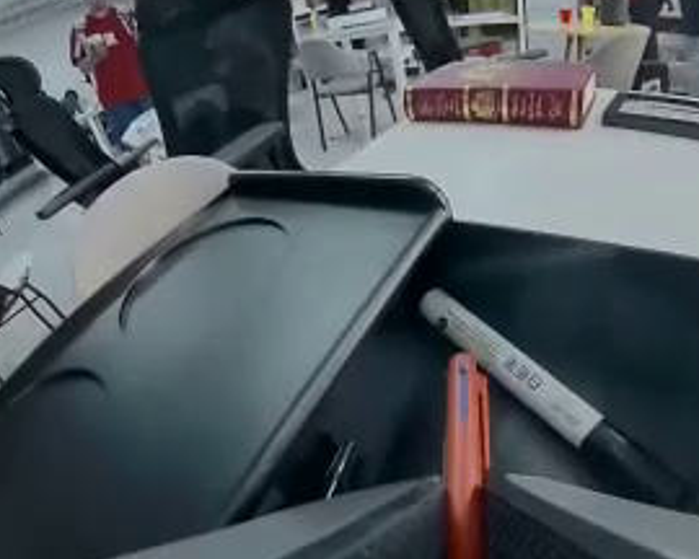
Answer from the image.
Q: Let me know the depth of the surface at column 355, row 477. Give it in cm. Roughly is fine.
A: about 14 cm
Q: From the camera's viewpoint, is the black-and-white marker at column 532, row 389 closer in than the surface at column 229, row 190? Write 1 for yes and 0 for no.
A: 1
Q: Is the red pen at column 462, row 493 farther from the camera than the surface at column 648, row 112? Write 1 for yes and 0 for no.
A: 0
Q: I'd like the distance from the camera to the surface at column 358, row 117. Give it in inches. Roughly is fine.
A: about 125 in
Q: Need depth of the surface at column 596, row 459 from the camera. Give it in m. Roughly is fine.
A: about 0.11 m
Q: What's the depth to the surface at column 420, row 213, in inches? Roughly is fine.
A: about 6 in
